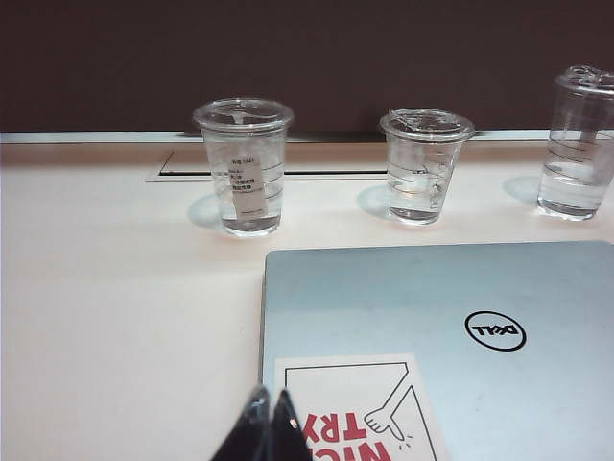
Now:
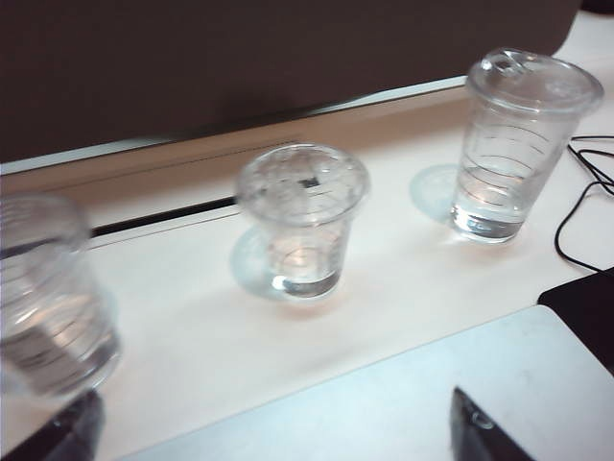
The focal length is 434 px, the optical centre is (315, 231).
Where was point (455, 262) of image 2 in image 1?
[536, 224]
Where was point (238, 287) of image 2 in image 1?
[361, 210]
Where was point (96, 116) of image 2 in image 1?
hidden
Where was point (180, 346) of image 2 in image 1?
[318, 228]
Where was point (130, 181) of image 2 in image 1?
[290, 155]
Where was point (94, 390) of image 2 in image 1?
[260, 237]
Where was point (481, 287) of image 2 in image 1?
[556, 238]
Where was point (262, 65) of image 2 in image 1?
[399, 92]
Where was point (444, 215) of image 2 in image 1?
[531, 201]
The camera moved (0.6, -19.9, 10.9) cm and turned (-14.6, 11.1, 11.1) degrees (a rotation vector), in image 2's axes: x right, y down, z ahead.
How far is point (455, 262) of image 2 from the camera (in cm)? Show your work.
Same point in image 1: (536, 224)
Lens distortion: small
Corrected for the turn = (536, 224) rotated by (14.6, -11.1, -11.1) degrees = (431, 81)
Shift in y = 81 − 262 = -181 px
Pixels from centre = 81 − 231 = -150 px
Depth = (focal length × move down − pixels from centre × move ahead) ÷ shift = (434 × (-19.9) − (-150) × 10.9) ÷ (-181) = (-8636.6 − (-1635)) ÷ (-181) = -7001.6 ÷ (-181) = 38.7 cm
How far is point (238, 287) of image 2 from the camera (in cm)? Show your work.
Same point in image 1: (361, 210)
Lens distortion: small
Corrected for the turn = (361, 210) rotated by (14.6, -11.1, -11.1) degrees = (261, 95)
Shift in y = 95 − 287 = -192 px
Pixels from centre = 95 − 231 = -136 px
Depth = (focal length × move down − pixels from centre × move ahead) ÷ shift = (434 × (-19.9) − (-136) × 10.9) ÷ (-192) = (-8636.6 − (-1482.4)) ÷ (-192) = -7154.2 ÷ (-192) = 37.3 cm
